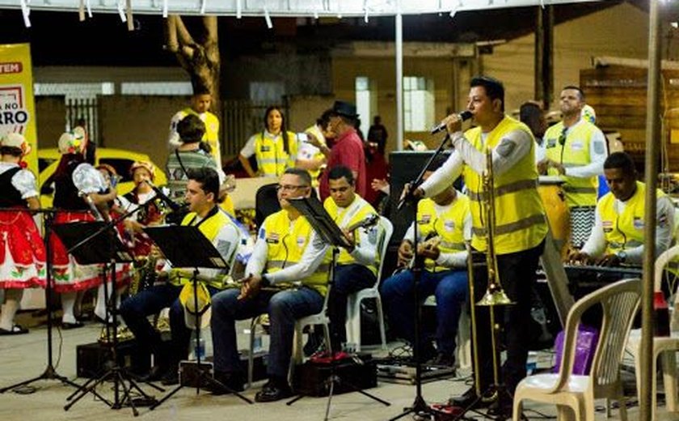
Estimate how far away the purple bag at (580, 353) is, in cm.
704.7
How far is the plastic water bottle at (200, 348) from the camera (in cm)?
971.9
